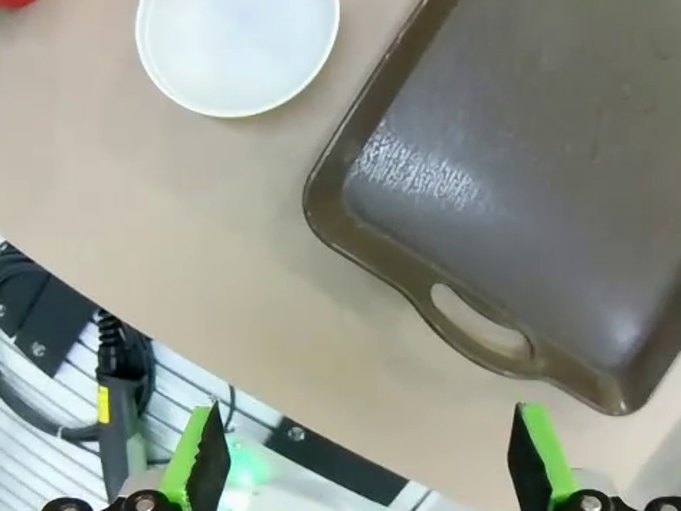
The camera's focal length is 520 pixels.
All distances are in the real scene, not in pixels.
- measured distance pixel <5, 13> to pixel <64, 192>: 148 mm.
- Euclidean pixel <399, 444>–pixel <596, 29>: 319 mm.
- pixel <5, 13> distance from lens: 298 mm.
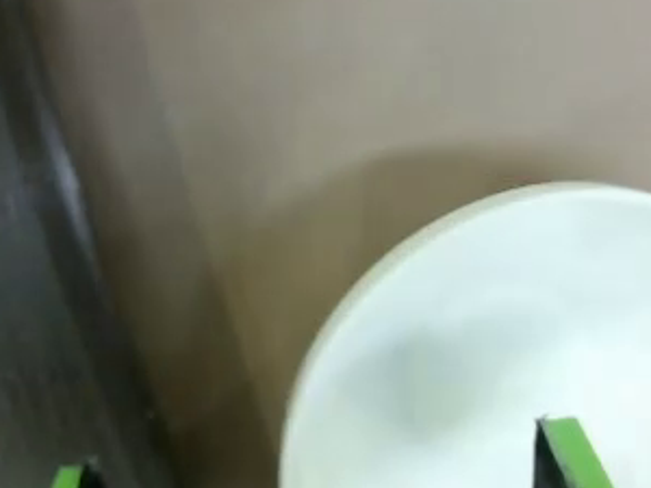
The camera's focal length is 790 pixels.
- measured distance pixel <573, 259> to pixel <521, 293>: 15 mm.
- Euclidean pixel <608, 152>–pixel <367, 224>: 62 mm.
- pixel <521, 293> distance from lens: 181 mm.
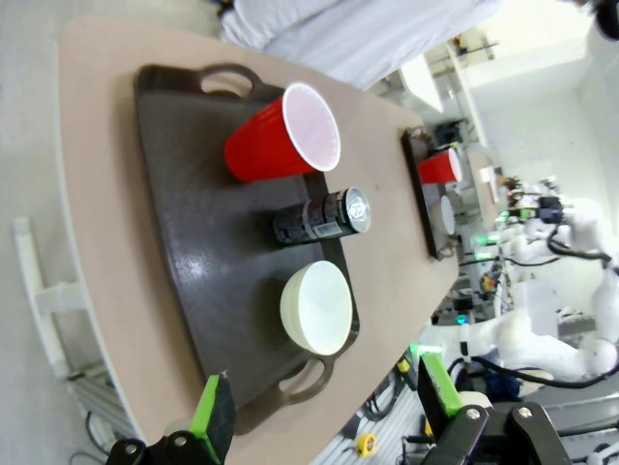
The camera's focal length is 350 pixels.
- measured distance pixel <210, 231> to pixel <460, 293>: 2700 mm.
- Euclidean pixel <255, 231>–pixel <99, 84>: 241 mm.
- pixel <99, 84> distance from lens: 274 mm.
